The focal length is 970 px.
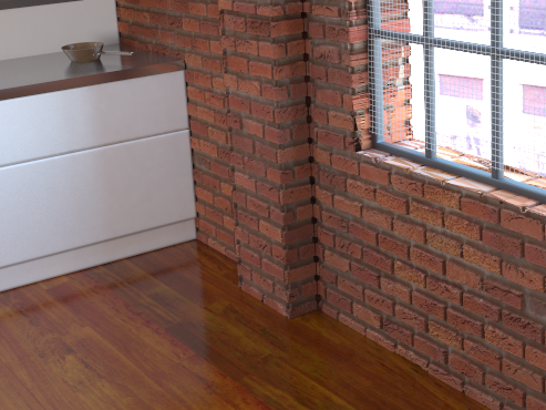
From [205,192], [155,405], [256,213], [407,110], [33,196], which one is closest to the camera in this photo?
[155,405]

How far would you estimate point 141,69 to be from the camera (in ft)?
14.0

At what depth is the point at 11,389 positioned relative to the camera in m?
3.40

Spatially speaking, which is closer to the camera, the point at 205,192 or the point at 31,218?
the point at 31,218

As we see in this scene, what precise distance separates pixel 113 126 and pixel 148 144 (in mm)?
194

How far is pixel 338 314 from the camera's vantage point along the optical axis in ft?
12.3

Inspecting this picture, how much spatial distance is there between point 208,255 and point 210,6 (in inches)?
44.8

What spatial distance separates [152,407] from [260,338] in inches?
22.1

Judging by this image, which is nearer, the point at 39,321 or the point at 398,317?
the point at 398,317

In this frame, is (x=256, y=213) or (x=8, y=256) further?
(x=8, y=256)

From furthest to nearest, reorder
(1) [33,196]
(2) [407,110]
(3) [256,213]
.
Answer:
(1) [33,196]
(3) [256,213]
(2) [407,110]

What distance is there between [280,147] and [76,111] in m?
1.06

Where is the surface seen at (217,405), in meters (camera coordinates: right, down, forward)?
(-0.18, 0.64, 3.21)

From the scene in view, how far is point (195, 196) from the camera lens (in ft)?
15.1

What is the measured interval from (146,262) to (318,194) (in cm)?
110

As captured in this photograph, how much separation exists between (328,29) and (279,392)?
4.07 feet

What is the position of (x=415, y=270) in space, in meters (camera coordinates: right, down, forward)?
(0.48, 0.22, 3.26)

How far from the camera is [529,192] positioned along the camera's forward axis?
282 cm

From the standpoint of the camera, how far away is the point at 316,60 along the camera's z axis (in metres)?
3.49

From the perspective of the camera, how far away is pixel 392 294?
3.40 m

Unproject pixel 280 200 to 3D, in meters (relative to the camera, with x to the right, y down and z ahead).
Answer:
(0.03, -0.02, 3.64)

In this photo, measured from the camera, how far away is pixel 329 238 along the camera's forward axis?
12.0 ft

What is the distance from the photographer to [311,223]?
374 centimetres
